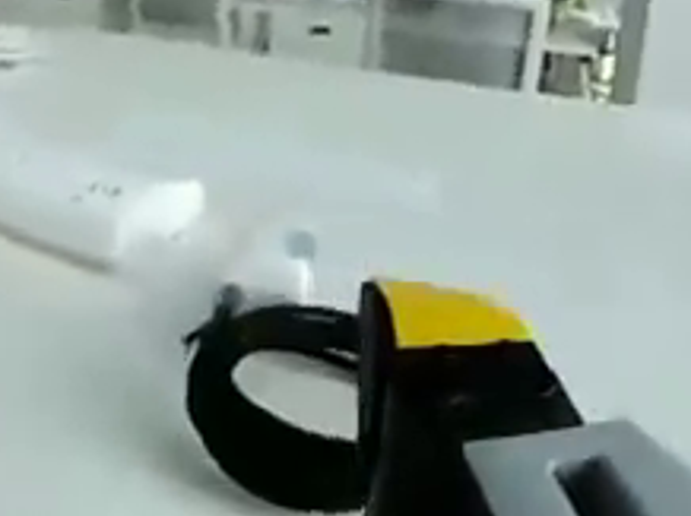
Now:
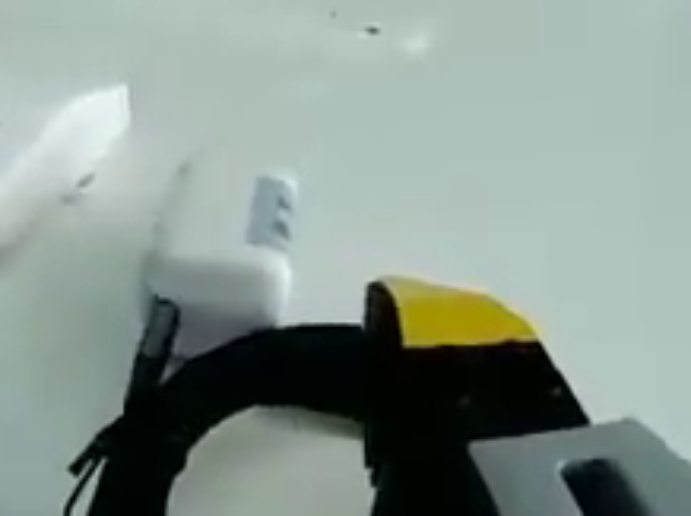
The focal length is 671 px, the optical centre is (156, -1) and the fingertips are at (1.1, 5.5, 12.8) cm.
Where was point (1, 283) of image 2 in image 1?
[114, 288]
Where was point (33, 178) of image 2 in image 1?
[142, 225]
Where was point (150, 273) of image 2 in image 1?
[219, 285]
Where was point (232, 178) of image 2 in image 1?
[286, 224]
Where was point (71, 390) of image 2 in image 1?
[160, 373]
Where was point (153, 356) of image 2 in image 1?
[214, 322]
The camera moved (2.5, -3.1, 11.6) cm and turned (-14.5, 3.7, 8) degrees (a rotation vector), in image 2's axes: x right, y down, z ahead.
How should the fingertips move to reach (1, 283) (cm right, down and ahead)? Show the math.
In image 1: (114, 288)
Lens distortion: large, but it has little effect on this depth
With the camera's turn undone = (114, 288) rotated by (14.5, -3.7, -8) degrees = (101, 110)
Shift in y = 110 − 283 = -173 px
Pixels from centre = 110 − (-1) = 111 px
Depth = (focal length × move down − pixels from centre × move ahead) / shift = (671 × (-3.1) − 111 × 11.6) / (-173) = (-2080.1 − 1287.6) / (-173) = -3367.7 / (-173) = 19.5 cm
Right of the camera ≈ -4.9 cm
Down from the camera ≈ 9.0 cm
Offset = (right, down, depth) − fingertips = (-4.9, 9.0, 19.5) − (1.1, 5.5, 12.8) = (-6.0, 3.5, 6.7) cm
Between the fingers? no
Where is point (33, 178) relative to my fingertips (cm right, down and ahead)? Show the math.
In image 1: (142, 225)
Lens distortion: small
With the camera's turn undone = (142, 225) rotated by (14.5, -3.7, -8) degrees = (119, 51)
Shift in y = 51 − 178 = -127 px
Pixels from centre = 51 − (-1) = 52 px
Depth = (focal length × move down − pixels from centre × move ahead) / shift = (671 × (-3.1) − 52 × 11.6) / (-127) = (-2080.1 − 603.2) / (-127) = -2683.3 / (-127) = 21.1 cm
Right of the camera ≈ -4.0 cm
Down from the camera ≈ 5.9 cm
Offset = (right, down, depth) − fingertips = (-4.0, 5.9, 21.1) − (1.1, 5.5, 12.8) = (-5.1, 0.4, 8.3) cm
Between the fingers? no
